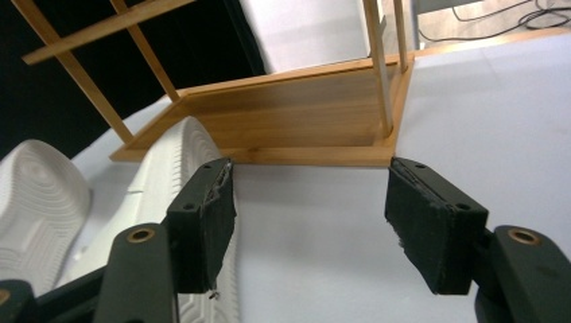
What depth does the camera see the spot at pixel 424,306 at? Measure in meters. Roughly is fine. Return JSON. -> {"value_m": 0.18}
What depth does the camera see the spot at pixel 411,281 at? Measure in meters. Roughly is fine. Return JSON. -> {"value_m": 0.19}
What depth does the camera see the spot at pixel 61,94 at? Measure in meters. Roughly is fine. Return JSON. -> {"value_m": 1.18}
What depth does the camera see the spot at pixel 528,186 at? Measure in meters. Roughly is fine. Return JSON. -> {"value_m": 0.22}
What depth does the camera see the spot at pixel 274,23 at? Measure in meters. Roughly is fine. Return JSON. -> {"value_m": 1.87}
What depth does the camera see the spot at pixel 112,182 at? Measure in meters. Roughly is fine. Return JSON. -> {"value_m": 0.44}
